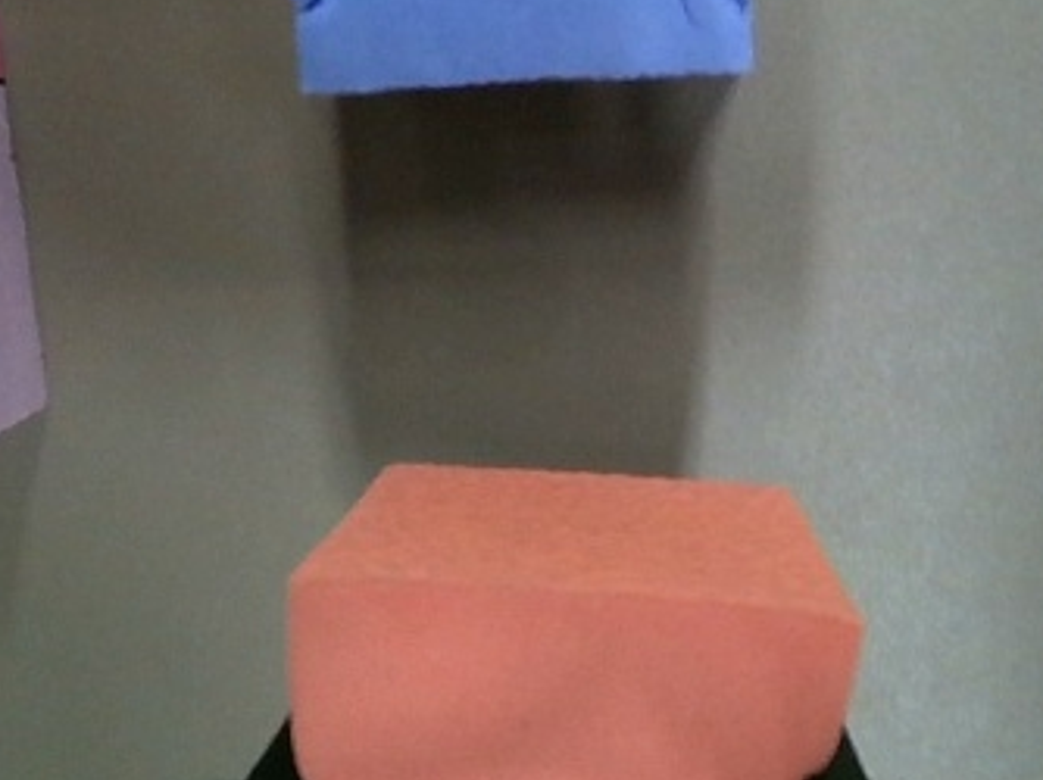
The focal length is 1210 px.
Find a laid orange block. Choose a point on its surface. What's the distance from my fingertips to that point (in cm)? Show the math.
Where the fingertips would meet: at (574, 770), depth ~ 16.4 cm
Laid orange block: at (573, 681), depth ~ 12.5 cm
Forward = object depth - fingertip depth = 12.5 - 16.4 = -3.9 cm
Right of the fingertips ~ 0.2 cm
Down from the fingertips ~ -2.4 cm
Straight-line distance = sqrt(forward**2 + right**2 + down**2) = sqrt((-3.9)**2 + 0.2**2 + (-2.4)**2) = 4.6 cm
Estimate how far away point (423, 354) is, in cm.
22.7
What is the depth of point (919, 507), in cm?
22.9
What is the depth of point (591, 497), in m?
0.161
